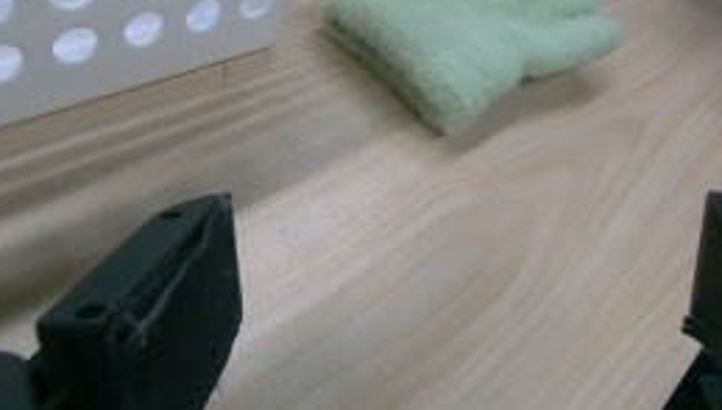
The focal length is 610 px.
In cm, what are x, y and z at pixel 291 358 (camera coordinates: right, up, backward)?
(-1.4, -3.2, -12.9)

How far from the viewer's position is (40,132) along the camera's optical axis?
0.14m

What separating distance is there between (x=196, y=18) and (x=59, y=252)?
61 millimetres

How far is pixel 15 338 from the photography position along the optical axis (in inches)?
4.59

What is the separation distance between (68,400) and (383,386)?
0.255 feet

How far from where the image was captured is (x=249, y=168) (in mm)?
154

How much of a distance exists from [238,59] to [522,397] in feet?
0.38

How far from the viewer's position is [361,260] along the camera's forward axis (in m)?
0.15

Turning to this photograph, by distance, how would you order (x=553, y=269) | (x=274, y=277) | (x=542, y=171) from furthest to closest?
1. (x=542, y=171)
2. (x=553, y=269)
3. (x=274, y=277)

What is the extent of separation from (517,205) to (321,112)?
6.2 cm

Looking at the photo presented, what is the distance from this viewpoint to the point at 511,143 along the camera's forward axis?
188 mm

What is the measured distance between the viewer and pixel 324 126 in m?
0.17

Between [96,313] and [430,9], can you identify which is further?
[430,9]

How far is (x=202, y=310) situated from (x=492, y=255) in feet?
0.31

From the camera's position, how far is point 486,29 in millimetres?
183

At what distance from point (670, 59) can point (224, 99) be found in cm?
19.5

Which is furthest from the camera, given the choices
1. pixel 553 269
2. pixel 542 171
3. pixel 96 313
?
pixel 542 171

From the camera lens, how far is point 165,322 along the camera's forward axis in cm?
7.3

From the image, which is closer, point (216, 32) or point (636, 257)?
point (216, 32)

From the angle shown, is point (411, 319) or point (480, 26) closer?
point (411, 319)

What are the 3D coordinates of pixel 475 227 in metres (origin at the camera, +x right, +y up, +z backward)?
(0.032, -0.006, -0.165)

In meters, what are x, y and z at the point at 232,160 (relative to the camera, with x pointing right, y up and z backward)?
(-0.031, 0.011, -0.154)

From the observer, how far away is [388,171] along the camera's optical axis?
0.17 metres
